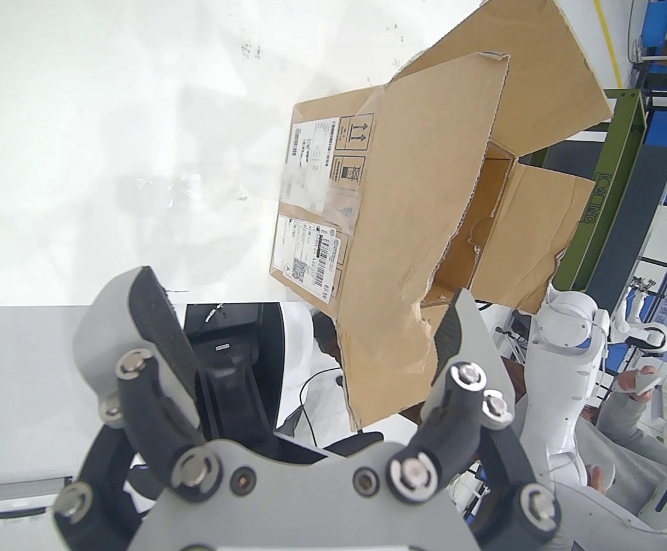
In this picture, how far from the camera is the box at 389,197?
9.5 in

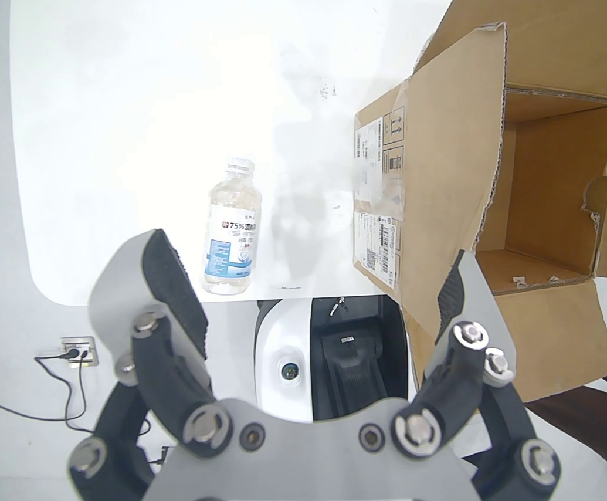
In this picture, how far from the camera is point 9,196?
34.3 in

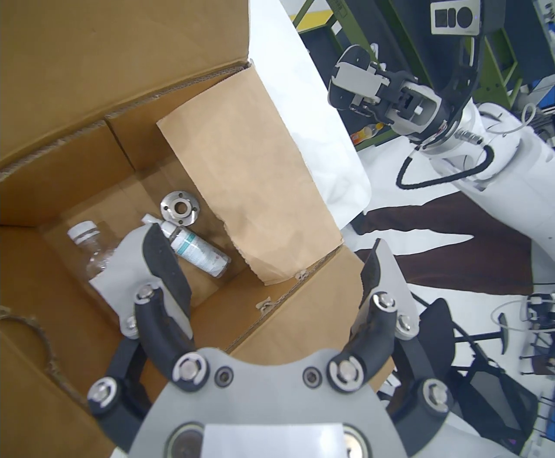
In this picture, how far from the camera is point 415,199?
60.4 in

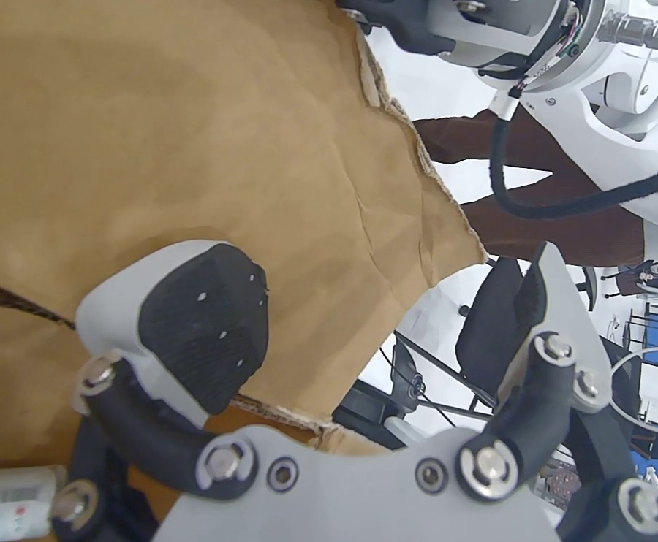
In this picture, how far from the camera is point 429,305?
64.1 in

